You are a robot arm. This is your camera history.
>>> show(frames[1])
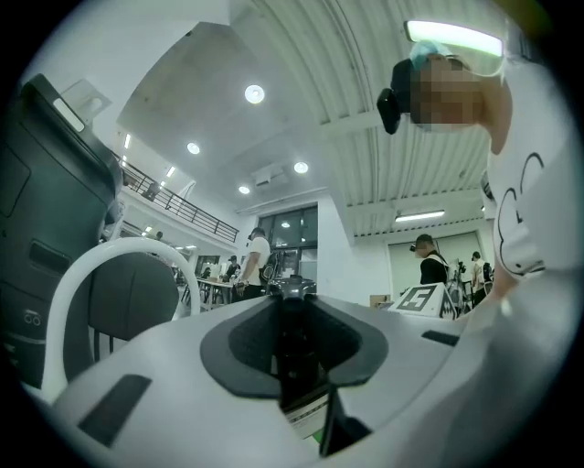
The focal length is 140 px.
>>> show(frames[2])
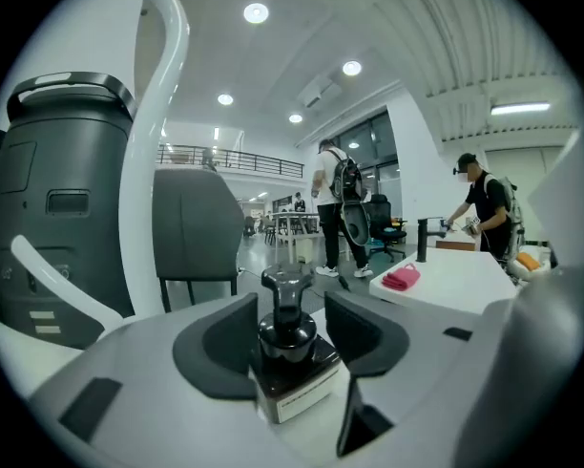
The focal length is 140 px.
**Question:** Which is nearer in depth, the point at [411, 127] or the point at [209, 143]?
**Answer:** the point at [411, 127]

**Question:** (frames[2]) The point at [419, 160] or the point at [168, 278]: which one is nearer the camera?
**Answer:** the point at [168, 278]

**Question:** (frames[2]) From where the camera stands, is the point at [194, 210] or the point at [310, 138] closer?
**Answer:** the point at [194, 210]

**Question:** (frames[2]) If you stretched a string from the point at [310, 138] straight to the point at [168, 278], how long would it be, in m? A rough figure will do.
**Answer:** roughly 7.0 metres

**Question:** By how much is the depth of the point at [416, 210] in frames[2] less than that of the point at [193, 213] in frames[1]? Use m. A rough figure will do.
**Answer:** 1.8 metres

